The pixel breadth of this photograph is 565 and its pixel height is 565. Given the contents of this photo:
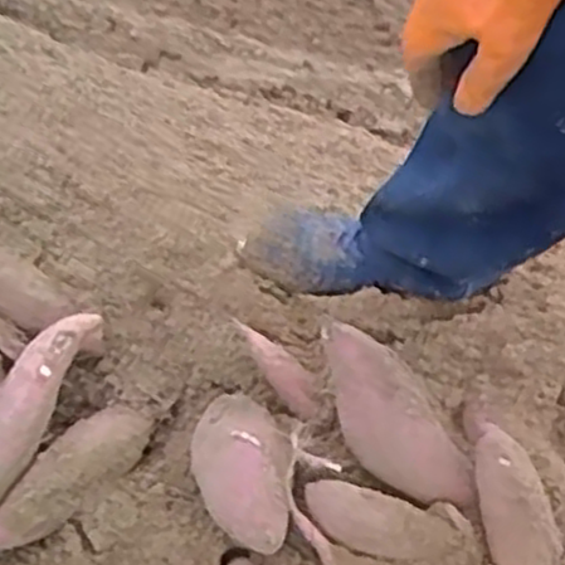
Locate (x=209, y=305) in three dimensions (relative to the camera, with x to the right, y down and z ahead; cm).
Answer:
(-7.3, 2.4, 96.2)

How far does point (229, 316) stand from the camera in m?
0.96

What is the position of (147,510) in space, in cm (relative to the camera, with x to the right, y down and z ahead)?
(-11.7, 20.0, 82.8)

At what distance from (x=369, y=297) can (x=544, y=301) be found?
172 millimetres

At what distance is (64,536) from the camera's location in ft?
2.70

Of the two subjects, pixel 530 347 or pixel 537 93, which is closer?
pixel 537 93

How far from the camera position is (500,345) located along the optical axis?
0.92m

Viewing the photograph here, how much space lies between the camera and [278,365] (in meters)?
0.89

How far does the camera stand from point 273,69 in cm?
130.6

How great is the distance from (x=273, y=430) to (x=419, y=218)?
0.24 m

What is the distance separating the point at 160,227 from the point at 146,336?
0.12m

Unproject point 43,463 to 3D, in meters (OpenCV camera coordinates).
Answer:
(-0.211, 0.160, 0.840)

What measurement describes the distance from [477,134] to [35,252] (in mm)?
456

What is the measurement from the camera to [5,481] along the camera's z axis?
32.78 inches

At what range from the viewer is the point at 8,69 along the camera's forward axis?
1.13 metres

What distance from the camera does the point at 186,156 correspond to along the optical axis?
114.1 centimetres

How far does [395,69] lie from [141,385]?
0.63 m

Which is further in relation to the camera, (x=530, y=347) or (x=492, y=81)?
(x=530, y=347)

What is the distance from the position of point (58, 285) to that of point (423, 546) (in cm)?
43.4

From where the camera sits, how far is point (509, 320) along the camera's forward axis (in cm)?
93.6

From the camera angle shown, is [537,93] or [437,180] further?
[437,180]
